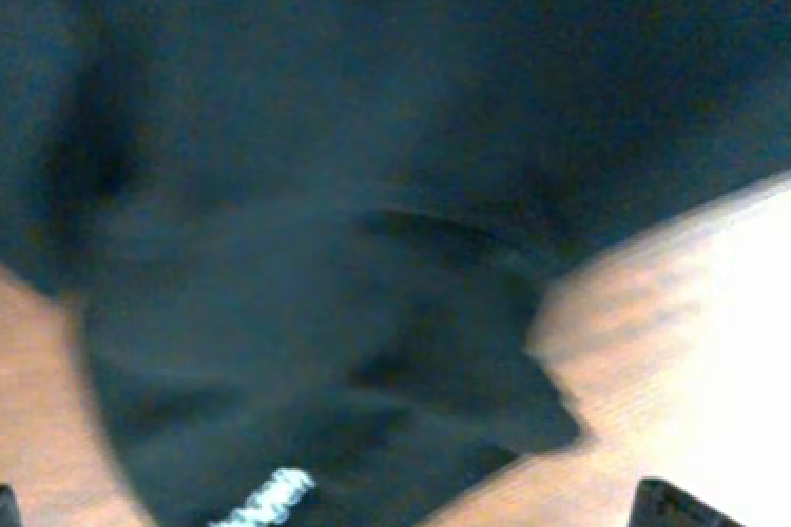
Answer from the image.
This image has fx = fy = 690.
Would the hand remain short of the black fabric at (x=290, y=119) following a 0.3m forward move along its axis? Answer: Nope
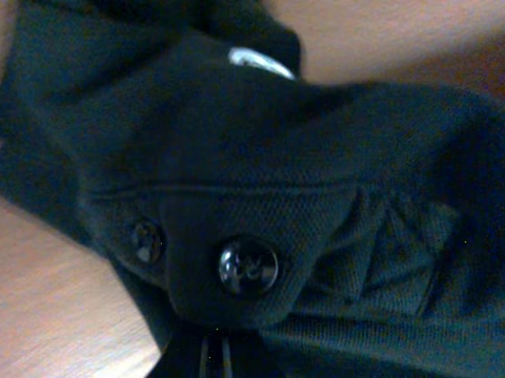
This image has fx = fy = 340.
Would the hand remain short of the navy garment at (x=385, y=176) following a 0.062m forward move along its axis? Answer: Nope
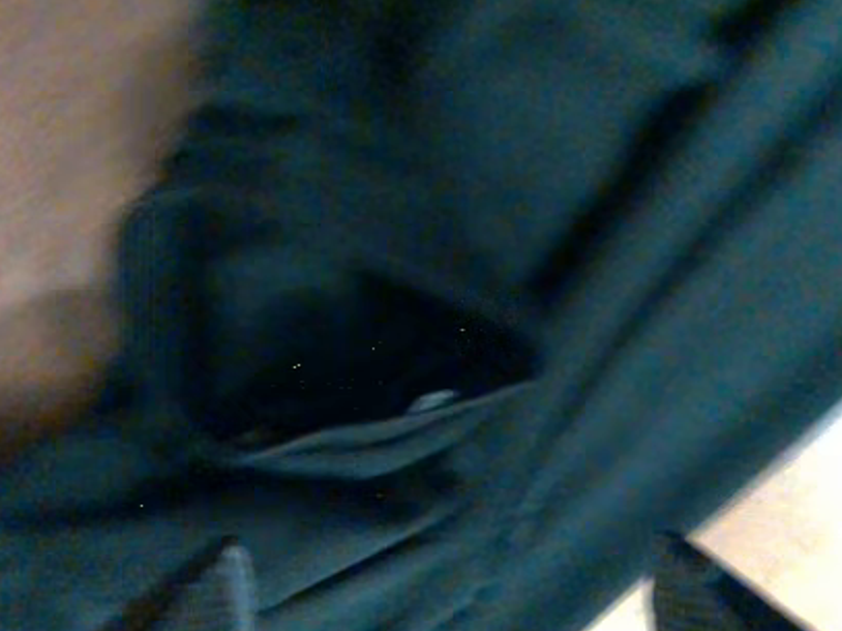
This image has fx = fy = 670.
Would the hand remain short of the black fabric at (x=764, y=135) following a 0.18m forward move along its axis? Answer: Nope
